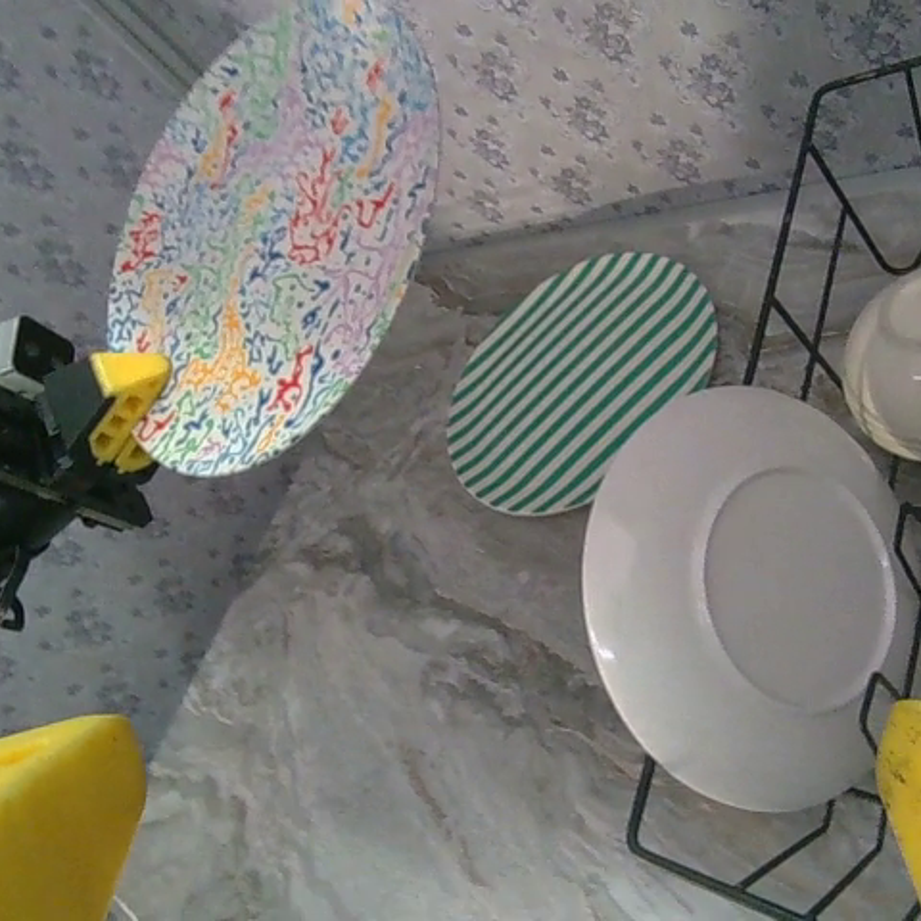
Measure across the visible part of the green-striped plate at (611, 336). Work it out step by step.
True span ≈ 25.5 cm
Edge pixels: (466, 489), (686, 269)
Span in pixels = √((686 − 466)² + (489 − 269)²) = 311 px
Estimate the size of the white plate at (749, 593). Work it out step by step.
True span ≈ 19.4 cm
Edge pixels: (750, 388), (750, 808)
Span in pixels = 808 − 388 = 420 px
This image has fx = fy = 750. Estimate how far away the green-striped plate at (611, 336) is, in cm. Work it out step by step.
Depth = focal length × true span ÷ span in pixels = 750 × 25.5 ÷ 311 = 61.5 cm
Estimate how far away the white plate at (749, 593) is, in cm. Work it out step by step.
Depth = focal length × true span ÷ span in pixels = 750 × 19.4 ÷ 420 = 34.6 cm
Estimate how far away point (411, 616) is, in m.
0.615
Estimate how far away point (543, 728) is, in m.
0.492
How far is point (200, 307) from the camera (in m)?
0.401
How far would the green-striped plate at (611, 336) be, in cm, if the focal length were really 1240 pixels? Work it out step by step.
Depth = focal length × true span ÷ span in pixels = 1240 × 25.5 ÷ 311 = 101.7 cm
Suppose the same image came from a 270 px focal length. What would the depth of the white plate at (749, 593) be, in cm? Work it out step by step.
Depth = focal length × true span ÷ span in pixels = 270 × 19.4 ÷ 420 = 12.5 cm
